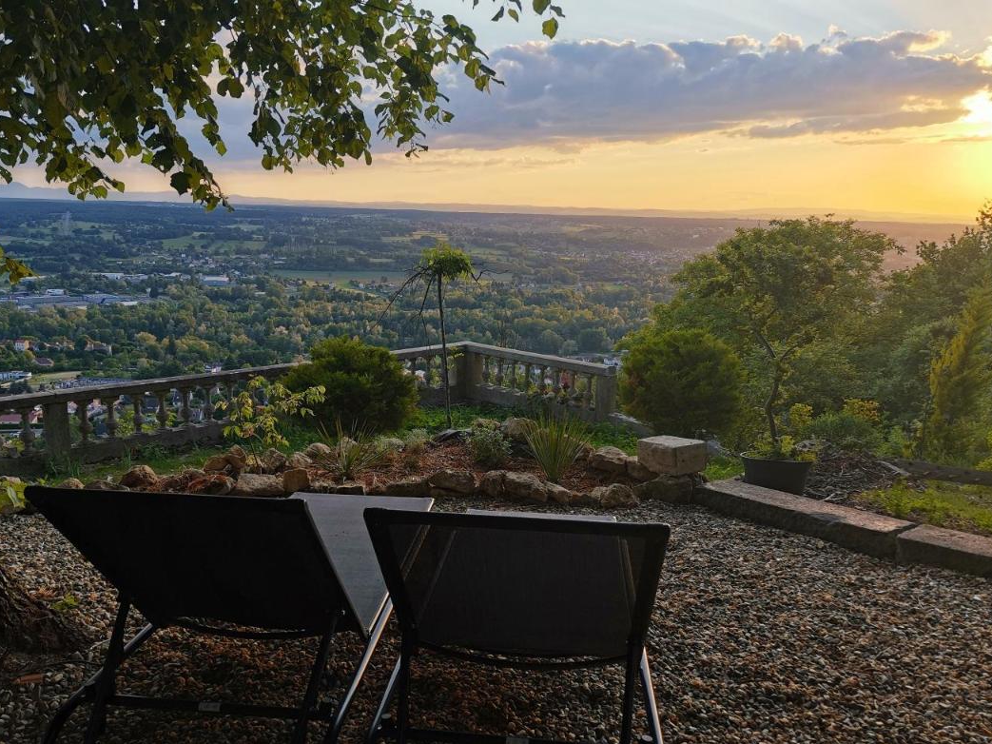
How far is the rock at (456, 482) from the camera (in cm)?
491.4
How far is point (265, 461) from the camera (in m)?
5.38
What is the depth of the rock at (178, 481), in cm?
490.6
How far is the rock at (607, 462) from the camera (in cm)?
545.7
